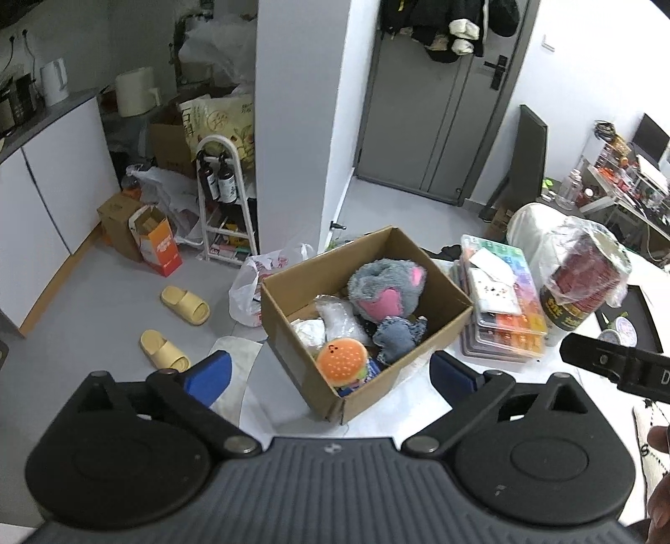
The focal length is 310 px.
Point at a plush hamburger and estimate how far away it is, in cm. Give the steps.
Pixel: (343, 357)
Edges: (342, 338), (342, 387)
Apparent span = 387 - 338 = 49 px
True span: about 5.2 cm
Depth = focal length * true span / apparent span = 310 * 5.2 / 49 = 32.9 cm
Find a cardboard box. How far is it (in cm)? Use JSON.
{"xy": [115, 214], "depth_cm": 110.9}
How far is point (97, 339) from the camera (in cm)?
101.1
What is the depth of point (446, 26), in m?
0.937
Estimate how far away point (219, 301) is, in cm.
121.4
